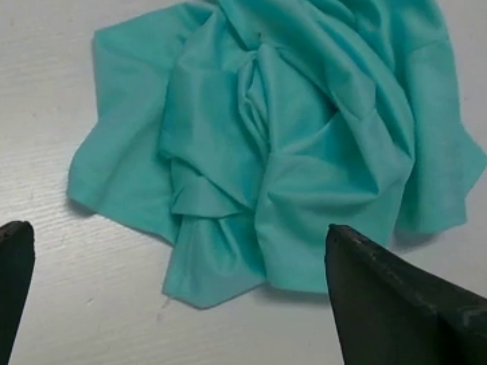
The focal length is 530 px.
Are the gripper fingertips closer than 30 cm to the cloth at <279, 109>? yes
